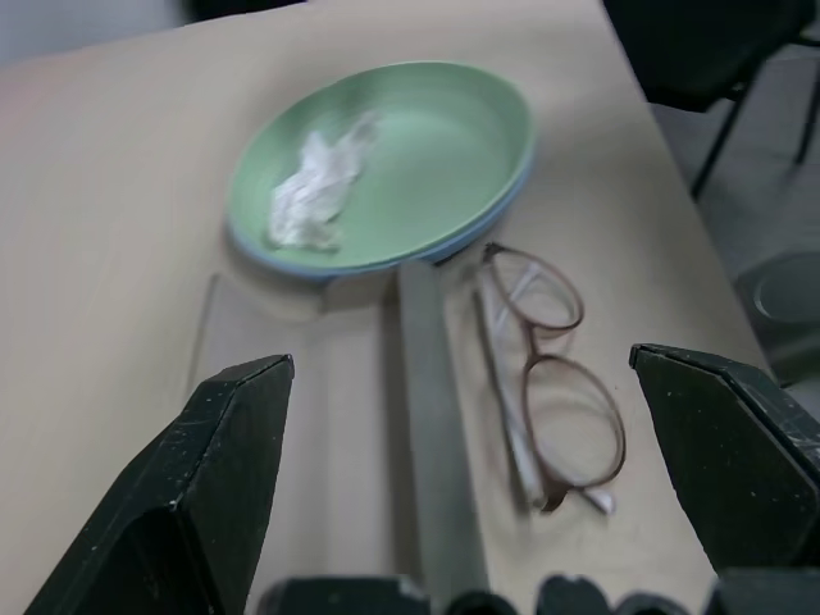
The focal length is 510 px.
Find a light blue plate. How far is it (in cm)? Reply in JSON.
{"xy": [323, 265], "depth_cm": 26.1}
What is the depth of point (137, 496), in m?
0.059
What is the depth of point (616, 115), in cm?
30.6
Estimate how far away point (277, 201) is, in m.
0.316
